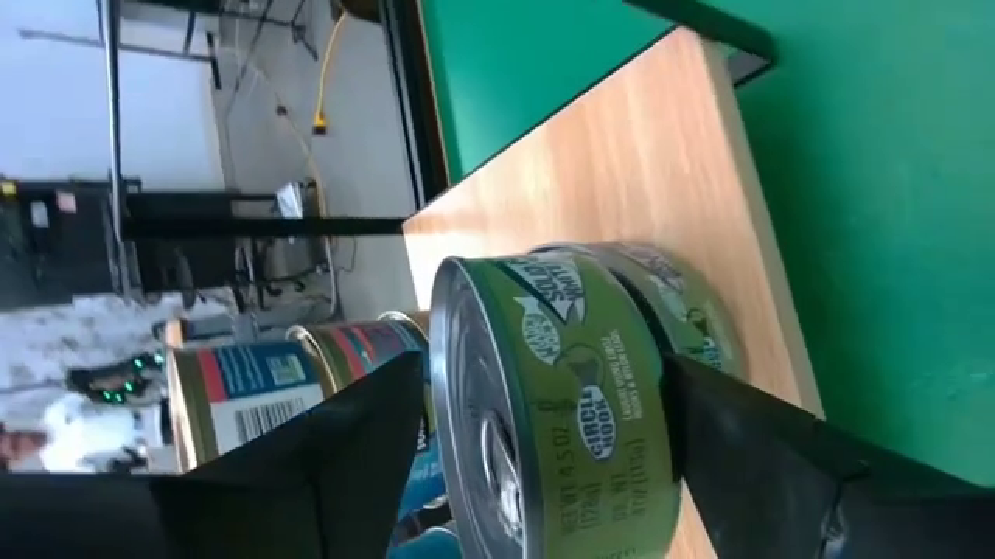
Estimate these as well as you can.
TCP advance needed to reach the board located at (653, 171) (centimeters):
6.4
claw tip to the green-labelled tin located at (583, 420) distance (centimeters):
1.5
required lateral move for the board located at (653, 171):
right
